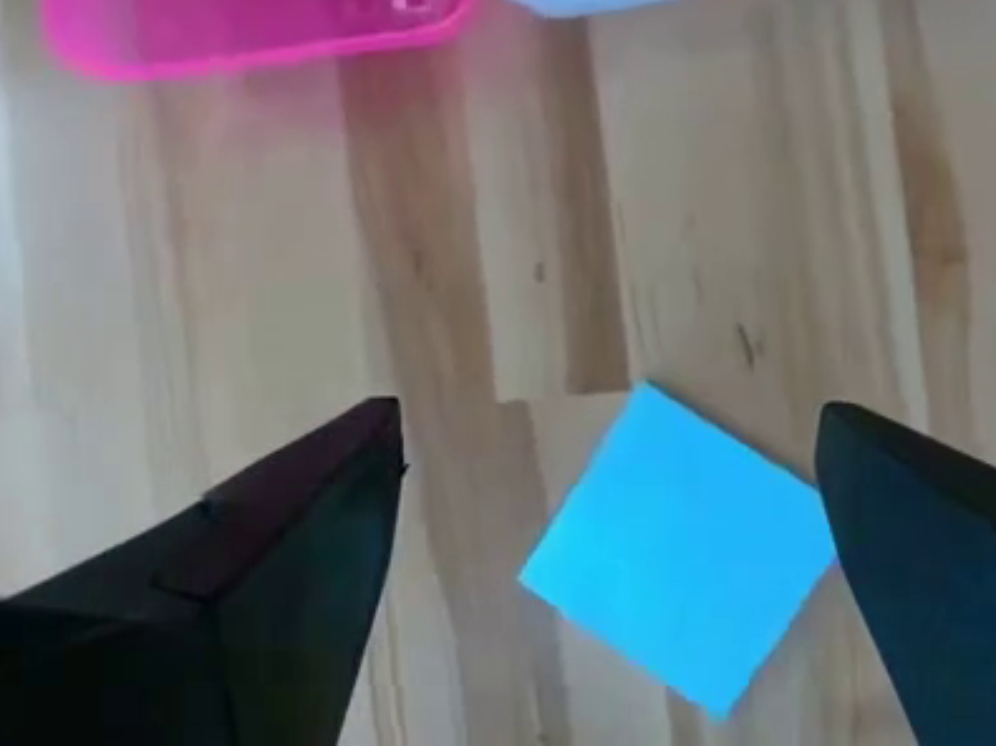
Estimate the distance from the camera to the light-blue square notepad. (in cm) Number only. 25.2
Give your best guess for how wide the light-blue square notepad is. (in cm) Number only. 7.7
